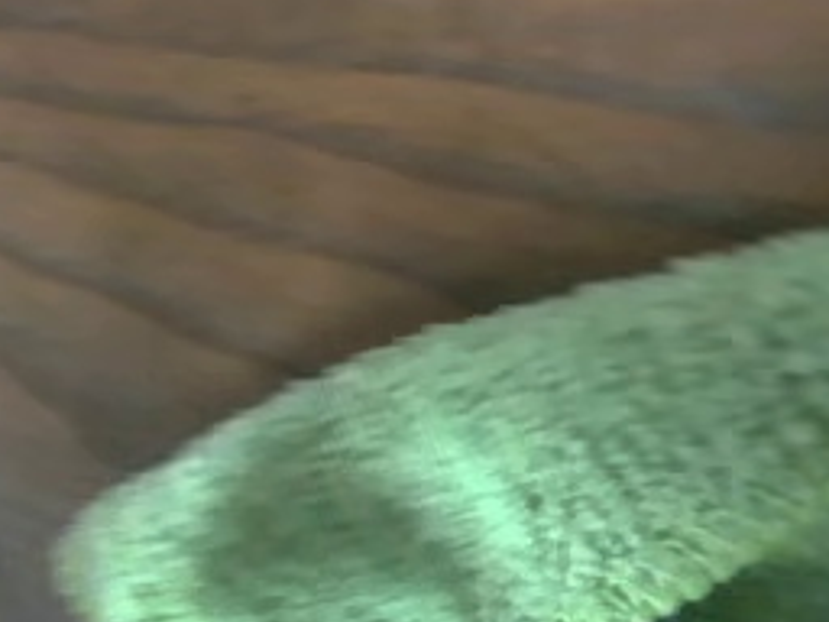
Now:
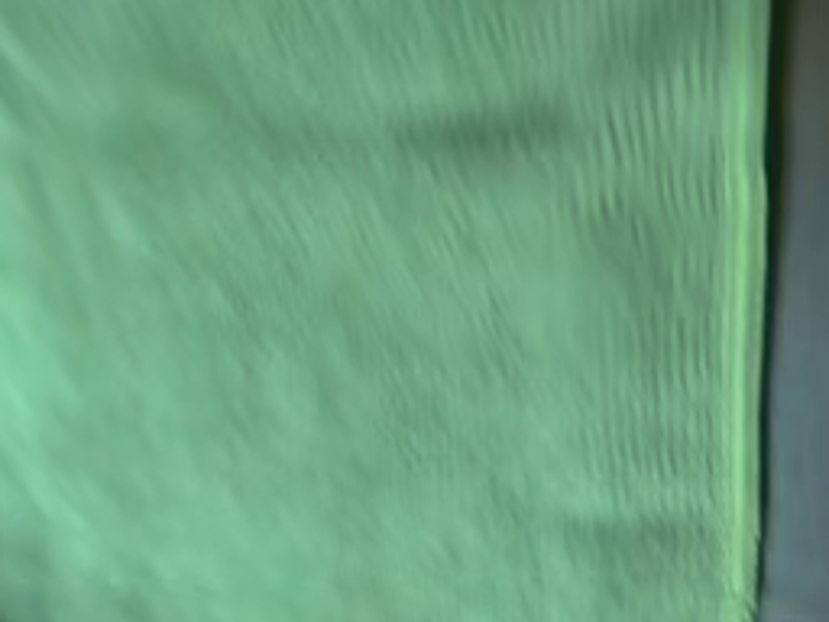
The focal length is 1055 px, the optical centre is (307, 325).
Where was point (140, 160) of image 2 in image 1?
out of view
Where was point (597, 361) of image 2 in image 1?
out of view
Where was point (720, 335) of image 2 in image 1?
out of view
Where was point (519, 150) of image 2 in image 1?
out of view
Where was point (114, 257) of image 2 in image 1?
out of view
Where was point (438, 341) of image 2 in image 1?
out of view
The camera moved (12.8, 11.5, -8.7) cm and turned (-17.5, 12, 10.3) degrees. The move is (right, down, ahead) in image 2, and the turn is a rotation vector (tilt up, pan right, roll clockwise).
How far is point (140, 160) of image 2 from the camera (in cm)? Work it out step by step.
In image 1: out of view, so can't triangulate
Depth by eye ≈ 18.8 cm
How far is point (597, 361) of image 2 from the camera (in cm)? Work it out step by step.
In image 1: out of view, so can't triangulate
Depth by eye ≈ 16.2 cm
